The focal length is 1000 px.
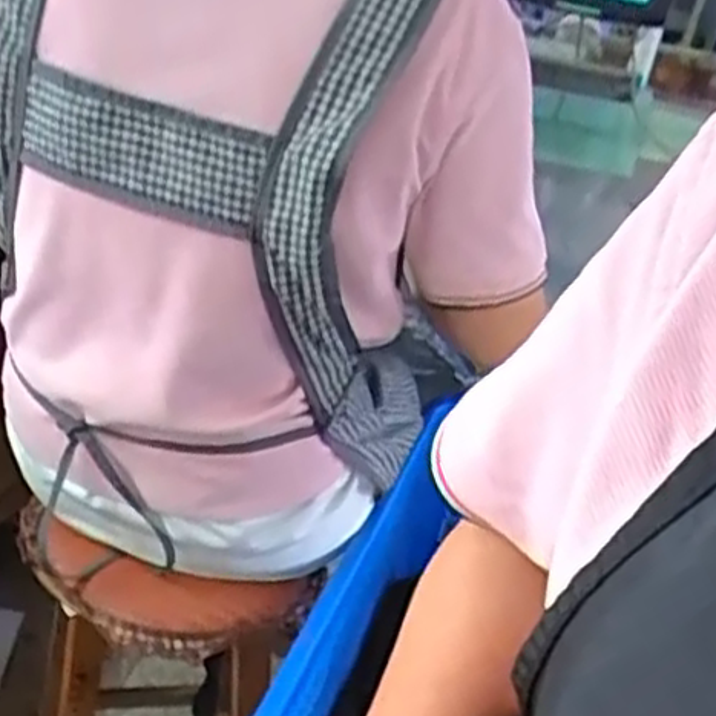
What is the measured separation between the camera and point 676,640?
23.3 cm

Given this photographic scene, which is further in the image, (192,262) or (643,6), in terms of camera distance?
(643,6)

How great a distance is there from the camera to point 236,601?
90.8 centimetres

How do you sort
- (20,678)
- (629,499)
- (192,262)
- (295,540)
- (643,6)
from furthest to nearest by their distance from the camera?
(20,678) → (643,6) → (295,540) → (192,262) → (629,499)

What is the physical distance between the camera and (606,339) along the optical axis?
1.035ft

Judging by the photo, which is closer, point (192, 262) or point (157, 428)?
point (192, 262)

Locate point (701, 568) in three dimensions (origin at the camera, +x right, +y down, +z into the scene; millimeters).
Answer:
(78, 48, 235)

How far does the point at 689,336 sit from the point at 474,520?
0.158 m

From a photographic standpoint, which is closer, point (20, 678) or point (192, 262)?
point (192, 262)

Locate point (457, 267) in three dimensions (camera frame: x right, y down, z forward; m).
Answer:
(0.070, -0.064, 0.745)

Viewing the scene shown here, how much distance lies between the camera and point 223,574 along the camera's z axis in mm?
914

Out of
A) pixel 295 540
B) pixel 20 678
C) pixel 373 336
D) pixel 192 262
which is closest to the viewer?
pixel 192 262

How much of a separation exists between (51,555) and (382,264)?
41.9cm

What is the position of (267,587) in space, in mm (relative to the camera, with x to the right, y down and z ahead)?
(-86, 218, 937)

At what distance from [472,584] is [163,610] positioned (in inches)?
22.11

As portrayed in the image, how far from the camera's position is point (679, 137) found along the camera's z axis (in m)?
1.522

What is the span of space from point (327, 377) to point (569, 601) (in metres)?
0.523

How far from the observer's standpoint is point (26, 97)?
0.707 meters

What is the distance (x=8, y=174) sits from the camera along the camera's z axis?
757 mm

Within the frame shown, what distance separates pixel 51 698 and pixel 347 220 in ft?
3.012

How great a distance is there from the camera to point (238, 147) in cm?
66.7

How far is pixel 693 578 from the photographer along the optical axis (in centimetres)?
23.6

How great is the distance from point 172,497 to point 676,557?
66.4 centimetres
